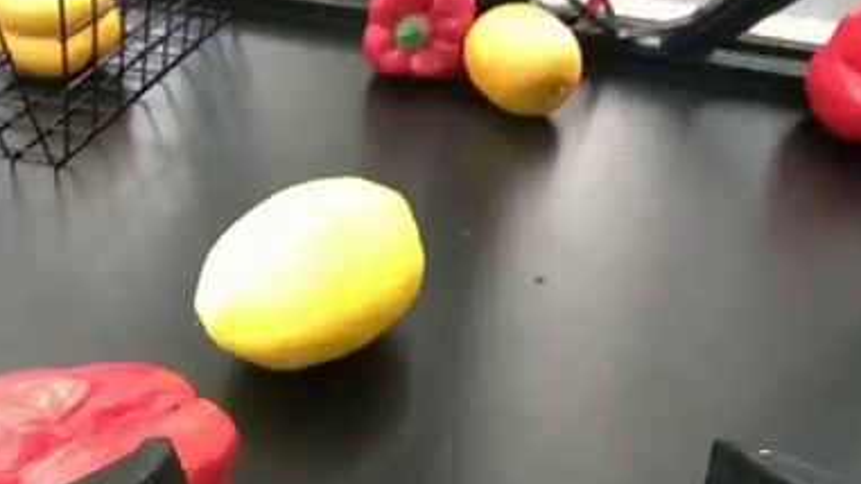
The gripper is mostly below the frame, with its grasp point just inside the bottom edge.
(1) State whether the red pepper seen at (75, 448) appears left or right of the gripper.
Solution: left
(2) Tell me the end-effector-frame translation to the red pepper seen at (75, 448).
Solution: 86 mm to the left, 30 mm down, 63 mm forward
